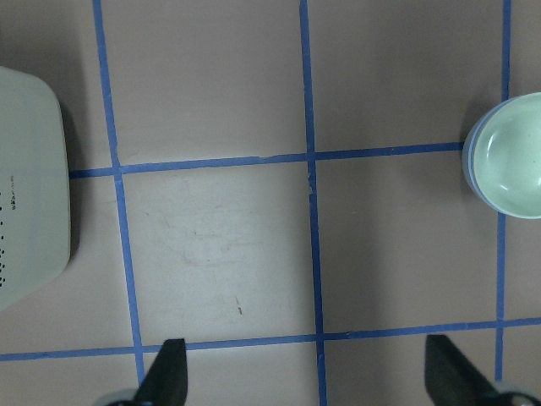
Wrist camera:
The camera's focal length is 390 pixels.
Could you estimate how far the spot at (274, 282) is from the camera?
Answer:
509 mm
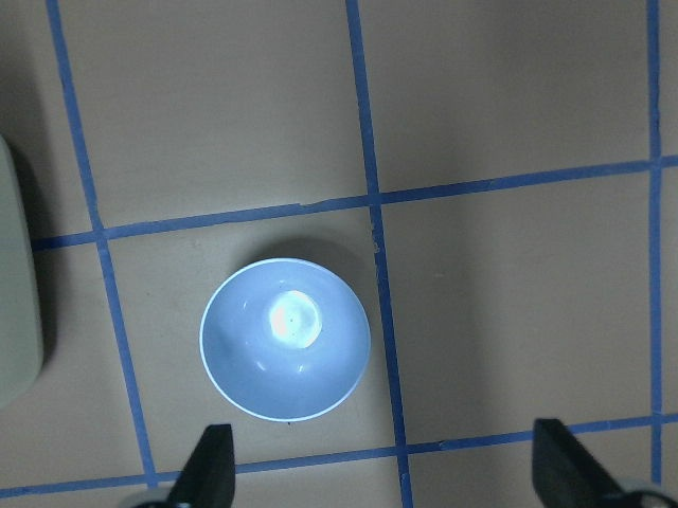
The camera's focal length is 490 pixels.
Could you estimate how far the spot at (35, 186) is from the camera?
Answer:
418 mm
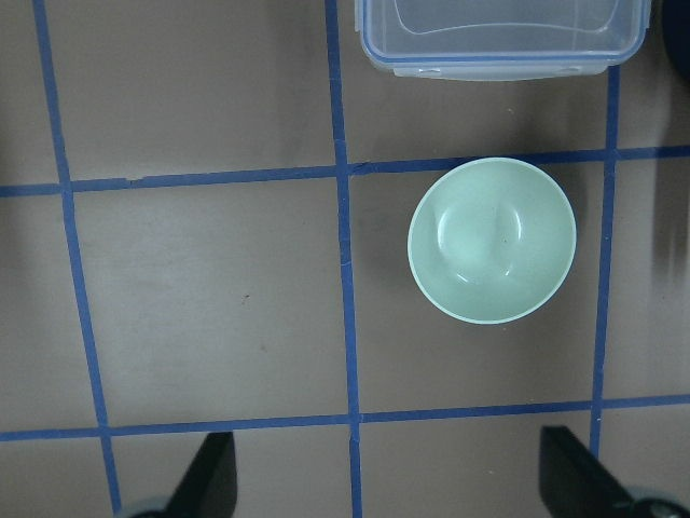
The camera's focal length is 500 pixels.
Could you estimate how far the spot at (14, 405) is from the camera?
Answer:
486 mm
